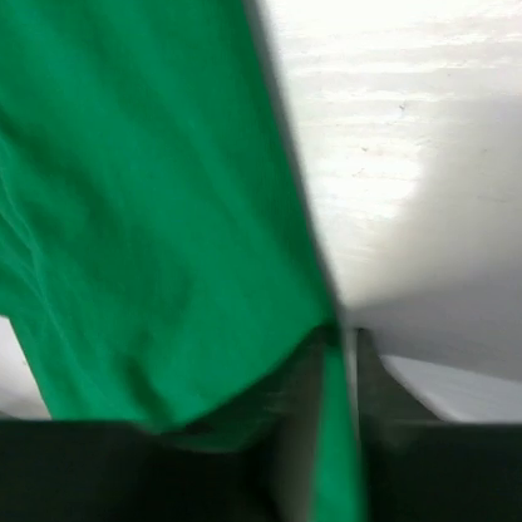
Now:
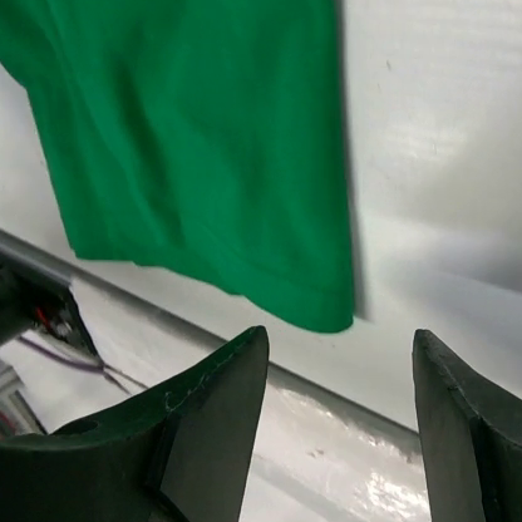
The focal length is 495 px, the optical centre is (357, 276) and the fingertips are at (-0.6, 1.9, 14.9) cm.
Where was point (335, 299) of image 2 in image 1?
out of view
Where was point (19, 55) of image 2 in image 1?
[1, 297]
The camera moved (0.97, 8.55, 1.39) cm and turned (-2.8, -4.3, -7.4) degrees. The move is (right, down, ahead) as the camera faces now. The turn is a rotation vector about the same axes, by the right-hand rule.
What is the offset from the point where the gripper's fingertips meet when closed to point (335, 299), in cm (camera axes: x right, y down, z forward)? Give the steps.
In image 1: out of view, so can't triangulate
Estimated depth ~ 19.0 cm
Right of the camera = (x - centre x) * depth / focal length = (335 - 357) * 19.0 / 495 = -0.8 cm
Down from the camera = (y - centre y) * depth / focal length = (299 - 276) * 19.0 / 495 = 0.9 cm
Offset = (right, down, depth) - fingertips = (-0.8, 0.9, 19.0) - (-0.6, 1.9, 14.9) = (-0.2, -1.0, 4.1) cm
Between the fingers? no
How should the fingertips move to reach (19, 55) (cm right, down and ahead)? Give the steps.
In image 1: (1, 297)
Lens distortion: small
With the camera's turn undone = (1, 297) rotated by (2.8, 4.3, 7.4) degrees = (56, 231)
Parallax in y = 231 - 55 = 176 px
Pixels from centre = 231 - 276 = -45 px
Depth = (focal length * move down - pixels from centre * move ahead) / parallax = (495 * 8.55 - (-45) * 1.39) / 176 = (4232.25 - (-62.55)) / 176 = 4294.8 / 176 = 24.4 cm
Right of the camera ~ -17.0 cm
Down from the camera ~ -11.1 cm
Offset = (right, down, depth) - fingertips = (-17.0, -11.1, 24.4) - (-0.6, 1.9, 14.9) = (-16.4, -13.0, 9.5) cm
Between the fingers? no
